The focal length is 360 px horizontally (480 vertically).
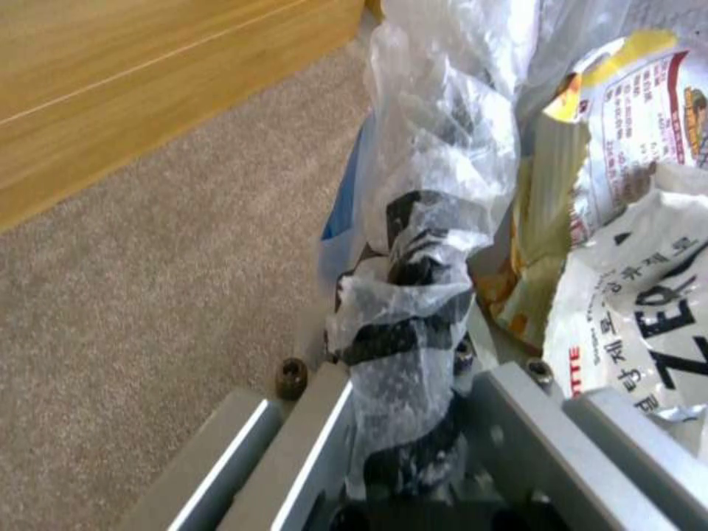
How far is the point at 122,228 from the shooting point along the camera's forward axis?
1.222 ft

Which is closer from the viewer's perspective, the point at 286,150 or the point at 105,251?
the point at 105,251

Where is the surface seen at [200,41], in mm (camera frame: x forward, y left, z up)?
(392, 168, 187)

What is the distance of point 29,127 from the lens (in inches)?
12.08

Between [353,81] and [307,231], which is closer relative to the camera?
[307,231]

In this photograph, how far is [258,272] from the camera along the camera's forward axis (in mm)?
405

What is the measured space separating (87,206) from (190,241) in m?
0.105

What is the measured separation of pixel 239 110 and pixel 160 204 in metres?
0.153

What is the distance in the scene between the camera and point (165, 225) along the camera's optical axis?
1.278ft

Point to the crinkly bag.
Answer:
(413, 295)

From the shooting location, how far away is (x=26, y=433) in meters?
0.283

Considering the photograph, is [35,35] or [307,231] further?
[307,231]

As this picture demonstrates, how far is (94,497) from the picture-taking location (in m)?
0.282

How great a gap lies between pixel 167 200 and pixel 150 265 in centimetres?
6.5

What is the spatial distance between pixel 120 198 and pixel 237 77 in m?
0.183

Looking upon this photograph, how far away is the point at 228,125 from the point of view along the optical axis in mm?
470

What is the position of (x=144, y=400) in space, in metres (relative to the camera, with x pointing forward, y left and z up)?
(0.319, 0.187, -0.089)

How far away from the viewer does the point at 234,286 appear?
1.277 feet
